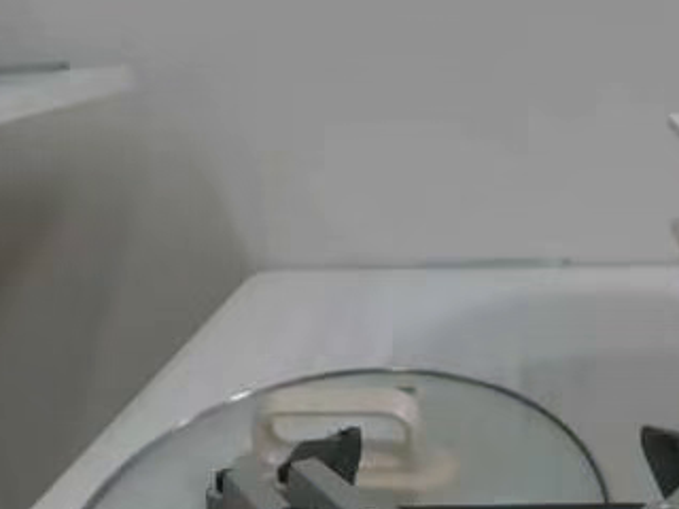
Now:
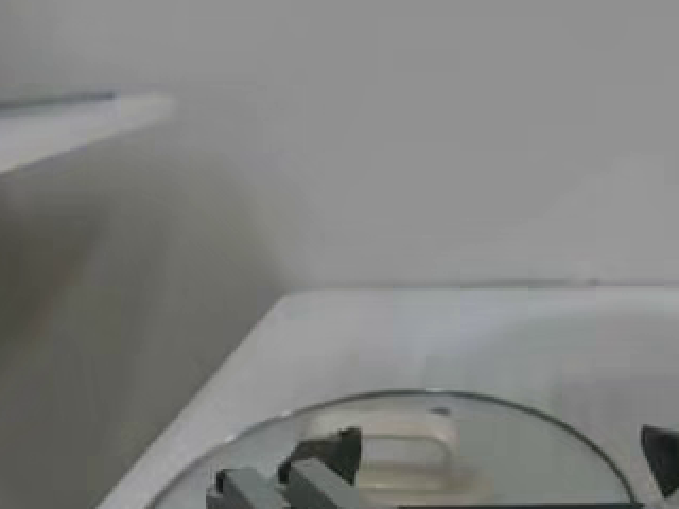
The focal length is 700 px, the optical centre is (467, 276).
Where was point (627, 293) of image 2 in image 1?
[598, 272]
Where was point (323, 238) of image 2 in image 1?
[289, 217]
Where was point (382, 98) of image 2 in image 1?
[349, 72]
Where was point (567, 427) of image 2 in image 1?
[535, 405]
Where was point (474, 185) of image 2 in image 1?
[443, 162]
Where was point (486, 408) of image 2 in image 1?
[453, 386]
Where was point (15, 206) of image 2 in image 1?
out of view
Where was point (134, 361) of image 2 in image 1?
[96, 345]
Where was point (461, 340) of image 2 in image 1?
[429, 319]
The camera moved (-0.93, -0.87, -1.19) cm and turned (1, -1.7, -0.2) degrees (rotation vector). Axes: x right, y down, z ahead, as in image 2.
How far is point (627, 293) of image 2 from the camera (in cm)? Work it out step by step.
Match in image 1: (598, 272)
Lens distortion: small
With the camera's turn undone = (598, 272) rotated by (-1, 1.7, 0.2) degrees = (620, 285)
Disparity in y = 285 - 293 = -8 px, too small to triangulate
Estimated depth: about 67.9 cm
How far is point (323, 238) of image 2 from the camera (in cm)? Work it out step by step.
Match in image 1: (289, 217)
Lens distortion: small
With the camera's turn undone = (289, 217) rotated by (-1, 1.7, 0.2) degrees = (311, 229)
Disparity in x = 311 - 323 = -12 px
Pixels from centre = 311 - 467 = -156 px
Depth = (focal length * move right - pixels from centre * move ahead) / disparity = (700 * (-0.93) - (-156) * (-1.19)) / (-12) = (-651 - 185.64) / (-12) = -836.64 / (-12) = 69.7 cm
